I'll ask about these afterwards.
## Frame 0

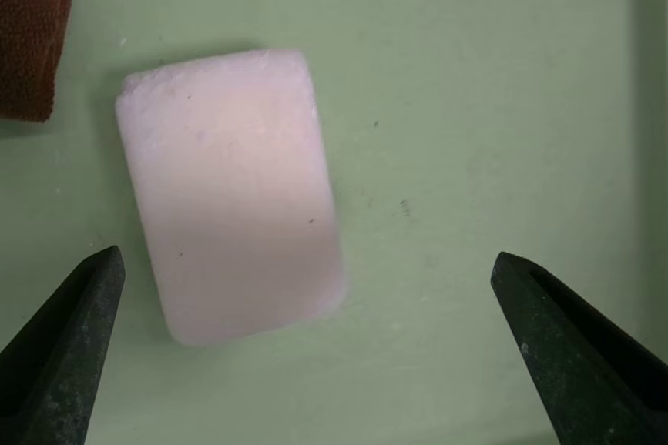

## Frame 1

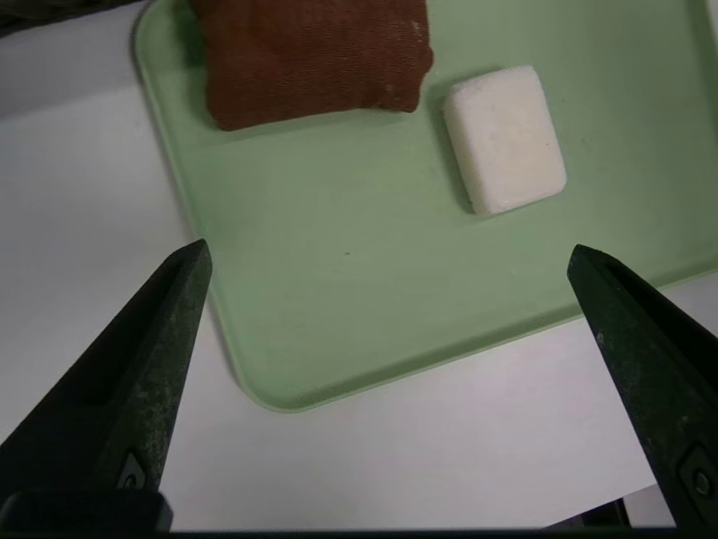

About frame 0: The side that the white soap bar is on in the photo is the left.
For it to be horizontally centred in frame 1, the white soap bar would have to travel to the left.
